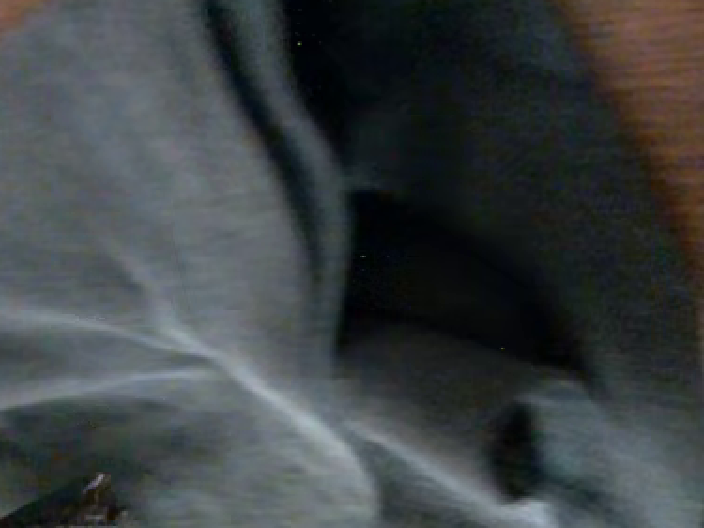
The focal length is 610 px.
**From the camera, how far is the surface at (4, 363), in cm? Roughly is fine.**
The camera sees the surface at (4, 363) at a depth of 17 cm.

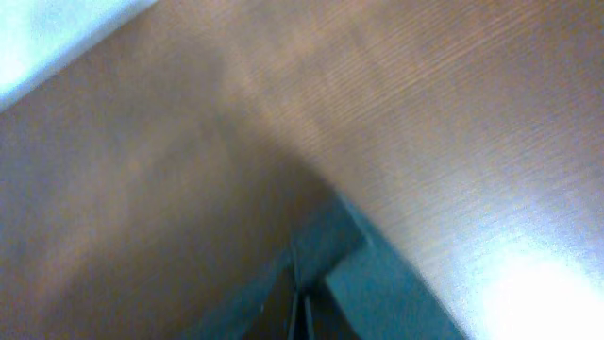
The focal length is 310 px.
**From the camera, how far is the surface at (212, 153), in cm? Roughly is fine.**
The camera sees the surface at (212, 153) at a depth of 21 cm.

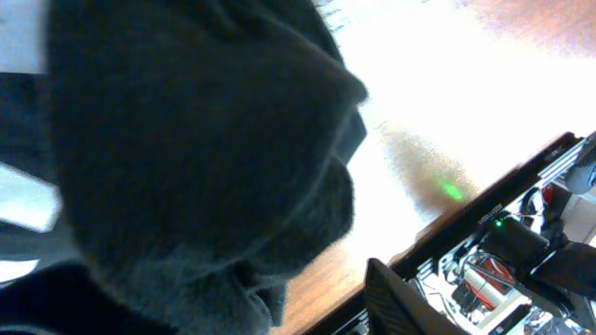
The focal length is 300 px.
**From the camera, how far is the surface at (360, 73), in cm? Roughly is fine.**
The camera sees the surface at (360, 73) at a depth of 20 cm.

